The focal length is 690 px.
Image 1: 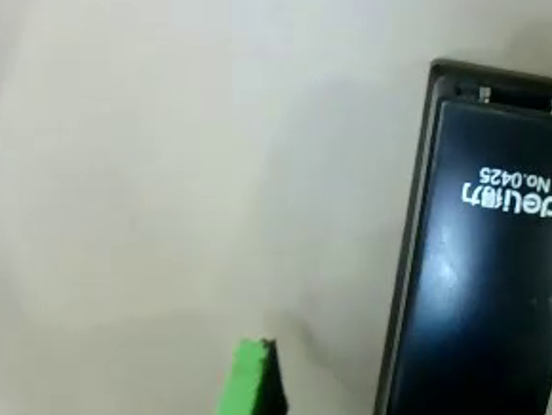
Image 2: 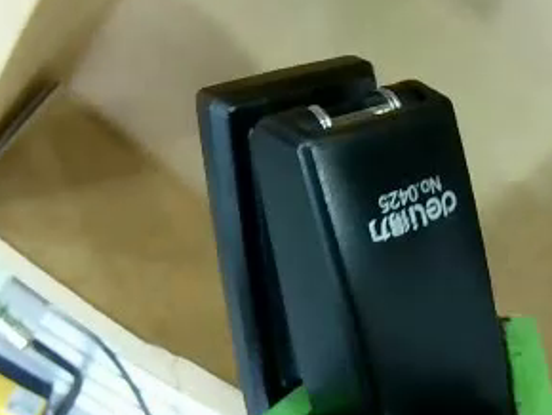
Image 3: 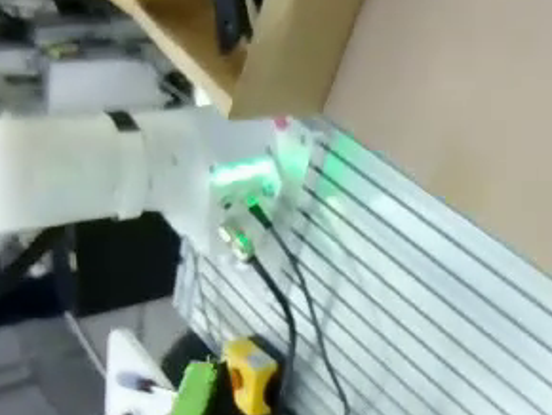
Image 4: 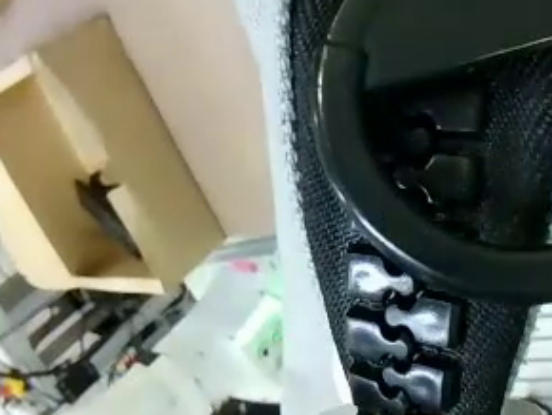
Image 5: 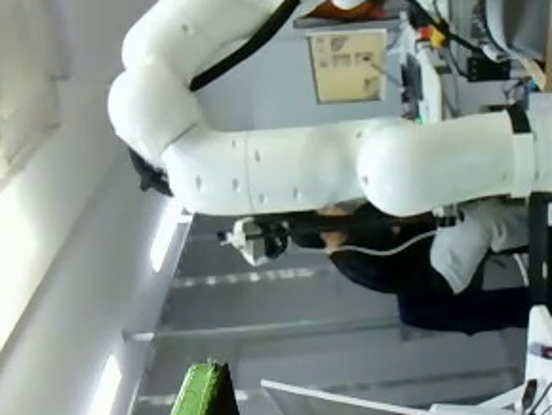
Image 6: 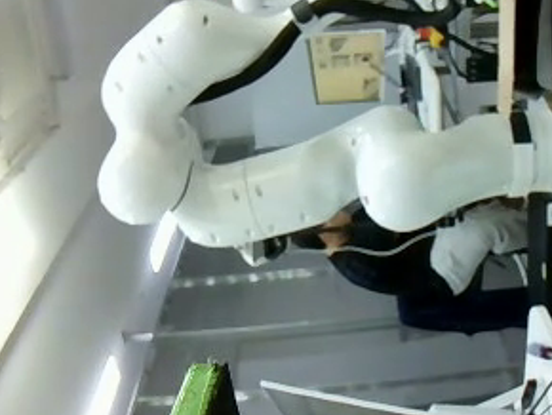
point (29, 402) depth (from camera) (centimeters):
296
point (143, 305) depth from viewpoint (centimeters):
415
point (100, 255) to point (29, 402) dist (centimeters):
110
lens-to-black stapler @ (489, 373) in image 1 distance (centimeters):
11
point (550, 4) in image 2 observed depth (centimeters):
20
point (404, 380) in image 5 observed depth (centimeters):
346
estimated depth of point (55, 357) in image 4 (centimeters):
250
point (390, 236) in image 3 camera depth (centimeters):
70
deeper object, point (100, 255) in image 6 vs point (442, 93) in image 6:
point (100, 255) in image 6
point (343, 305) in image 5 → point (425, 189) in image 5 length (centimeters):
317
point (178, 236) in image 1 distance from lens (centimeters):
16
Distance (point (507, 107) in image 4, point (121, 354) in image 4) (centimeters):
280
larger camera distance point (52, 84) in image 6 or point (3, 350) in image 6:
point (52, 84) in image 6
